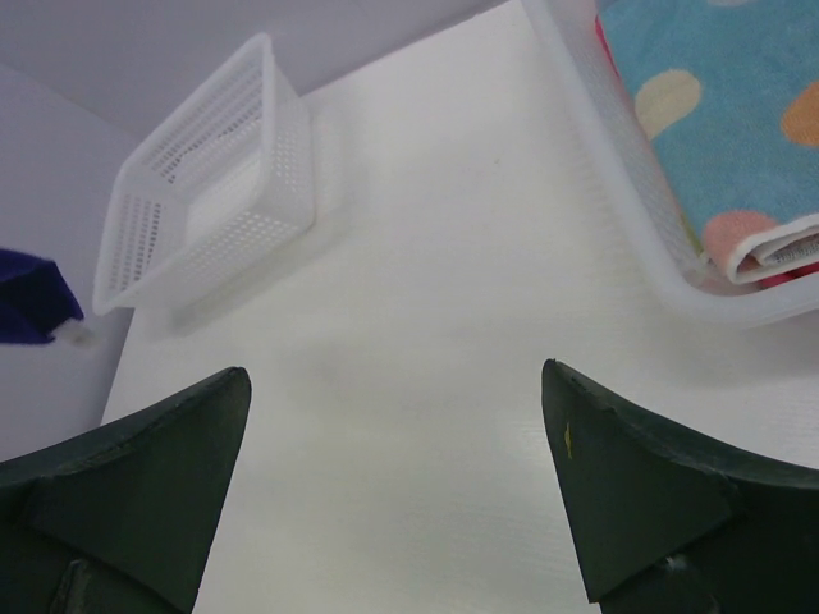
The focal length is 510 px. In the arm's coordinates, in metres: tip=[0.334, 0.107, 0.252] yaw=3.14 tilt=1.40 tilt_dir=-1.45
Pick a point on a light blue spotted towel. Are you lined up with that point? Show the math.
Light blue spotted towel: pixel (721, 73)
Going straight down, the gripper lands at: (626, 476)
Error right in the picture ≈ 0.118 m
Error up in the picture ≈ 0.200 m
Picture right, in the arm's axes = (cos(yaw), sin(yaw)) = (cos(3.14), sin(3.14)) = (-1.000, 0.002)
Picture up, in the arm's axes = (-sin(yaw), cos(yaw)) = (-0.002, -1.000)
Move = error right × picture right + error up × picture up = 0.118 × (-1.000, 0.002) + 0.200 × (-0.002, -1.000) = (-0.118, -0.200) m
Target = tip + move = (0.334, 0.107) + (-0.118, -0.200) = (0.216, -0.093) m
Length of the move = √((-0.118)² + (-0.200)²) = 0.232 m
Lined up (within 0.02 m)? 0.232 ≥ 0.02, so no
